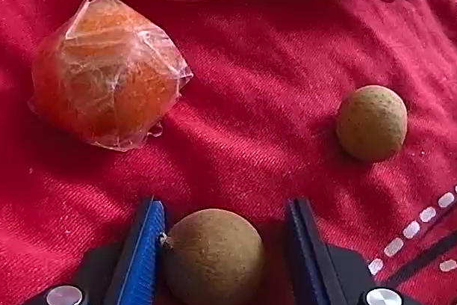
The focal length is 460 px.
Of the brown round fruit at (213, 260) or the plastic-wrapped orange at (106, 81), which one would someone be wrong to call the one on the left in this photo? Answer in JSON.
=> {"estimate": "the brown round fruit"}
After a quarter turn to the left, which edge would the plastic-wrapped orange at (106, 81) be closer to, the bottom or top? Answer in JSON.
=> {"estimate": "bottom"}
